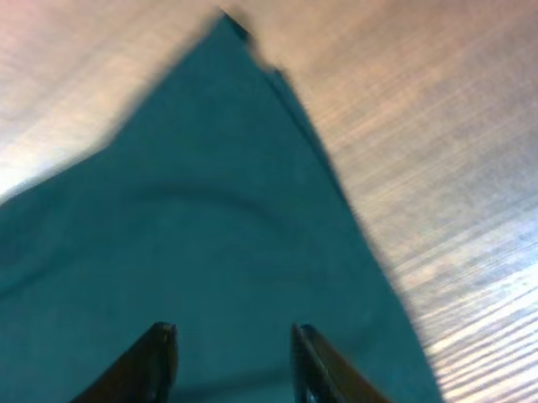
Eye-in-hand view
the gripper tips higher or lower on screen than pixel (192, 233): lower
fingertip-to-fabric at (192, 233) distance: 14.5 cm
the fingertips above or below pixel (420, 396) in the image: above
